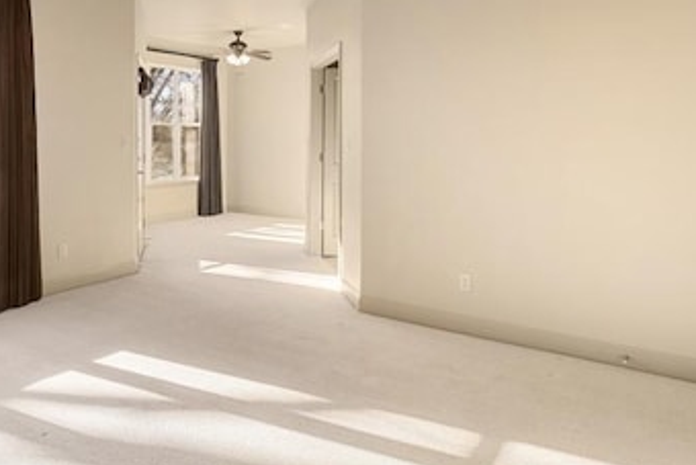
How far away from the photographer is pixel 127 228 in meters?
5.61

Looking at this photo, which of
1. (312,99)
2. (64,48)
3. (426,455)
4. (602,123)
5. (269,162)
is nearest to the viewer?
(426,455)

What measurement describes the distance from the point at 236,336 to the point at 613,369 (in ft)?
7.33

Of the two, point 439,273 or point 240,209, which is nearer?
point 439,273

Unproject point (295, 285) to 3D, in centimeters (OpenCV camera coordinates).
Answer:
(-49, 46, 557)

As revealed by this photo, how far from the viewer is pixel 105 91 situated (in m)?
5.14

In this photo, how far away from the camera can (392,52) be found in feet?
14.7

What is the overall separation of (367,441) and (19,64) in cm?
361

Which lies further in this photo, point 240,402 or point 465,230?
point 465,230

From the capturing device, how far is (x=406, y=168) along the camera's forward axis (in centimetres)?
453

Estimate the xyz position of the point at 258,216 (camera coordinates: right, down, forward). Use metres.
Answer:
(-1.48, -0.28, 9.91)

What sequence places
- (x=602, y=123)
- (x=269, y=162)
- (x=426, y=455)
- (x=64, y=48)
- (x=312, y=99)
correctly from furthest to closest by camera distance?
1. (x=269, y=162)
2. (x=312, y=99)
3. (x=64, y=48)
4. (x=602, y=123)
5. (x=426, y=455)

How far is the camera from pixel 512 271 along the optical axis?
166 inches

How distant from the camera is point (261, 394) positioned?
322 centimetres

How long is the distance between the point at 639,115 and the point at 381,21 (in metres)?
1.80

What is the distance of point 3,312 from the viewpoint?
14.1ft

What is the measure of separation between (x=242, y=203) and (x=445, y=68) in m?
6.40

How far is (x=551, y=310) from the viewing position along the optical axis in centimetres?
412

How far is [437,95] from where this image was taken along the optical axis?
14.2 feet

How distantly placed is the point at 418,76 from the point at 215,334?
2.28 metres

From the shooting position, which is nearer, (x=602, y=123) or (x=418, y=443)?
(x=418, y=443)

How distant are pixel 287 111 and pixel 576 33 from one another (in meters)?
6.14

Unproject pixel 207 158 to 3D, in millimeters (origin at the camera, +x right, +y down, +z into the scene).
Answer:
(-2247, -1177, 9454)
